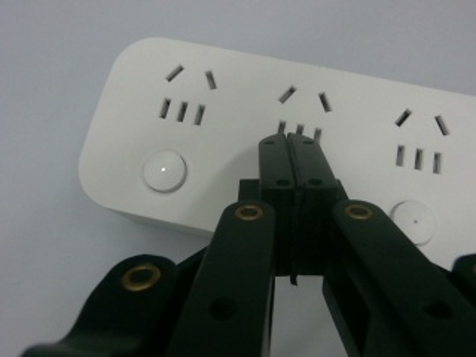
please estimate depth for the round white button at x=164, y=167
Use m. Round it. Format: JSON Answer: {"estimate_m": 0.11}
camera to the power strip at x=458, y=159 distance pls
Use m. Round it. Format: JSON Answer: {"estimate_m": 0.11}
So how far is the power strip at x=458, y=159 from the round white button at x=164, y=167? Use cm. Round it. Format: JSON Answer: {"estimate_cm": 10}
